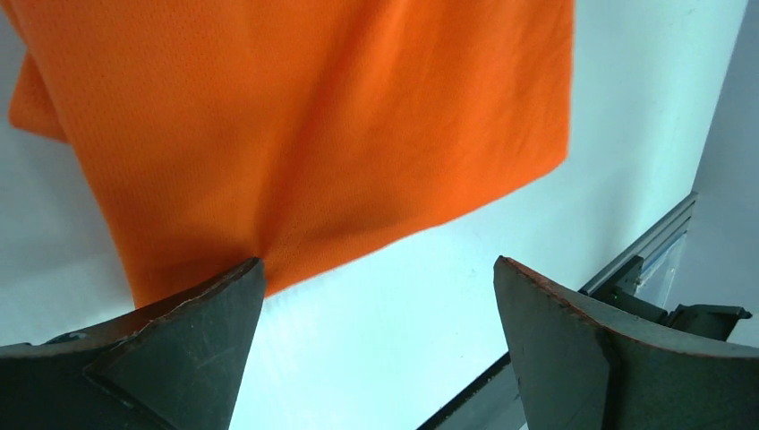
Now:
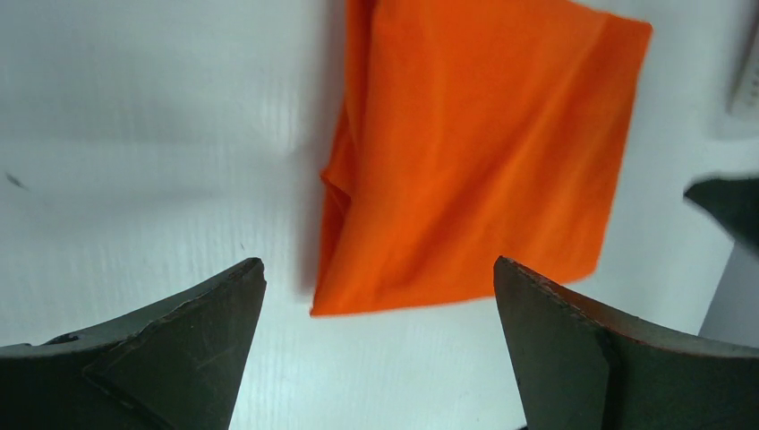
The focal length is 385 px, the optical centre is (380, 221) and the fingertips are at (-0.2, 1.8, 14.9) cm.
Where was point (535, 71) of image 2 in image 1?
out of view
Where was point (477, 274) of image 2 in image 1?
[395, 203]
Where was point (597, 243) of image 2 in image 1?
[562, 120]
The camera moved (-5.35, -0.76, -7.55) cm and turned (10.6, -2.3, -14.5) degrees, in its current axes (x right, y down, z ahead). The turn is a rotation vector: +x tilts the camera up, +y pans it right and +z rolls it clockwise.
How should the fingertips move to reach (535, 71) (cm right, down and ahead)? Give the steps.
In image 1: out of view, so can't triangulate
Depth ≈ 23.4 cm
Right of the camera ≈ 9.6 cm
Down from the camera ≈ -9.3 cm
From the fingertips = (right, down, depth) - fingertips = (9.6, -9.3, 23.4) - (-0.2, 1.8, 14.9) = (9.8, -11.1, 8.5) cm
Between the fingers? no
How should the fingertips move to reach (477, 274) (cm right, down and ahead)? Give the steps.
In image 1: (395, 203)
Lens distortion: small
Corrected for the turn = (395, 203) rotated by (-10.6, 2.3, 14.5) degrees = (406, 280)
Disparity in x = 406 - 477 = -71 px
Pixels from centre = 406 - 380 = 26 px
Depth = (focal length * move right - pixels from centre * move ahead) / disparity = (385 * (-5.35) - 26 * (-7.55)) / (-71) = (-2059.75 - (-196.3)) / (-71) = -1863.45 / (-71) = 26.2 cm
Right of the camera = (x - centre x) * depth / focal length = (477 - 380) * 26.2 / 385 = 6.6 cm
Down from the camera = (y - centre y) * depth / focal length = (274 - 221) * 26.2 / 385 = 3.6 cm
From the fingertips = (right, down, depth) - fingertips = (6.6, 3.6, 26.2) - (-0.2, 1.8, 14.9) = (6.8, 1.8, 11.3) cm
Between the fingers? no
